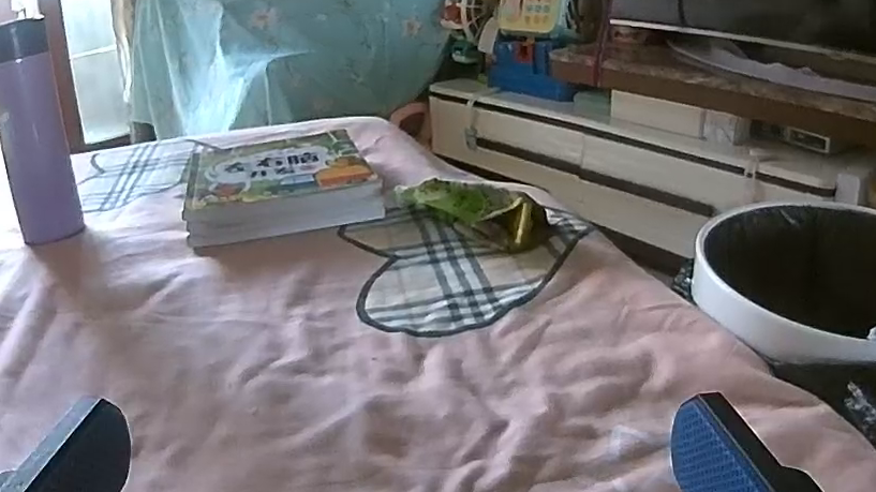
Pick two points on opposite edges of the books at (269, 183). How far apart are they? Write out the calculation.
Actual size ≈ 15.4 cm
Edge pixels: (184, 197), (370, 167)
Size in the image = sqrt((370 - 184)^2 + (197 - 167)^2) = 188 px
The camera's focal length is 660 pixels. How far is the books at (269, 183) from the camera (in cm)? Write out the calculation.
Depth = focal length * actual size / size in the image = 660 * 15.4 / 188 = 54.1 cm
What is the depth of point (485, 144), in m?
1.713
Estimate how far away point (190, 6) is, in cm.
199.2
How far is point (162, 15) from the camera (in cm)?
210.4
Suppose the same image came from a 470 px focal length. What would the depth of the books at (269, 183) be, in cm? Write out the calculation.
Depth = focal length * actual size / size in the image = 470 * 15.4 / 188 = 38.5 cm
